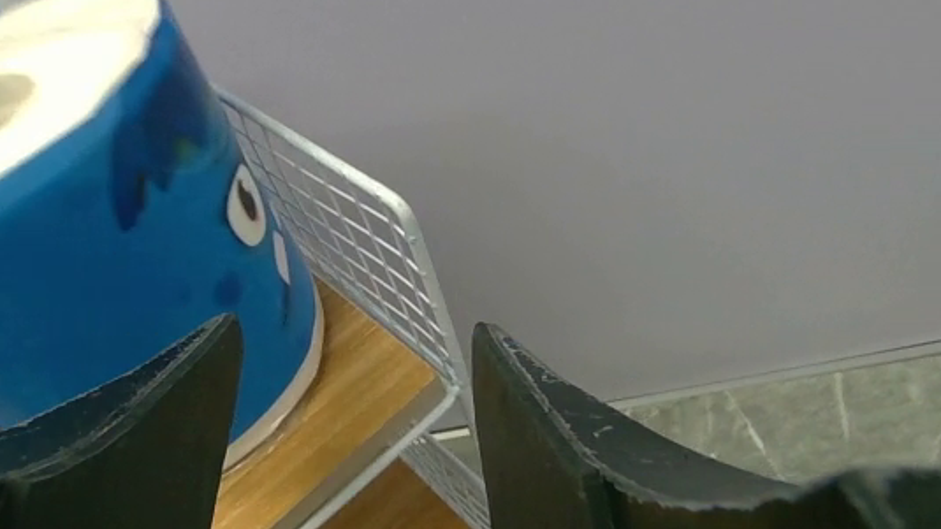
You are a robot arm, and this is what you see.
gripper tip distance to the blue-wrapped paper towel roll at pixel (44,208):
3 in
